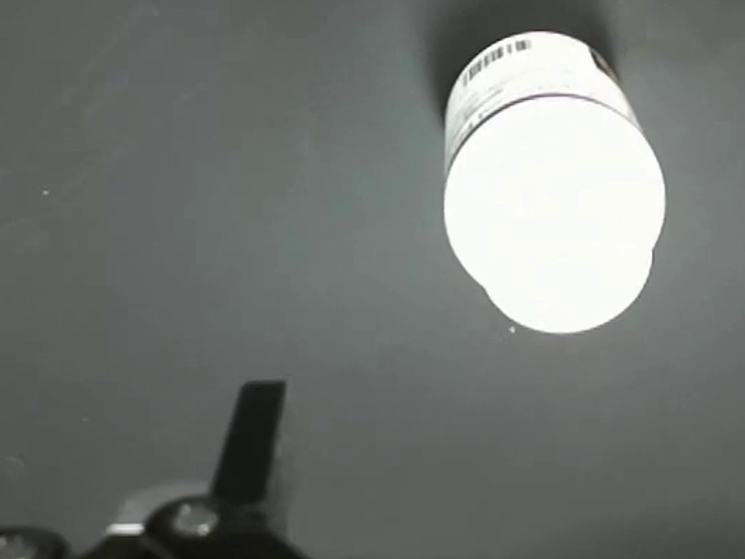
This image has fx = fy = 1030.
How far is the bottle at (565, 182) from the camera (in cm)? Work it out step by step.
Real size ~ 5.3 cm
Edges: (445, 182), (664, 182)
Size in the image = 664 - 445 = 219 px
Depth = focal length * real size / size in the image = 1030 * 5.3 / 219 = 24.9 cm
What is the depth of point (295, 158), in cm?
33.6
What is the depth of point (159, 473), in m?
0.406
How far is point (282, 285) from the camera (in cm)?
36.0
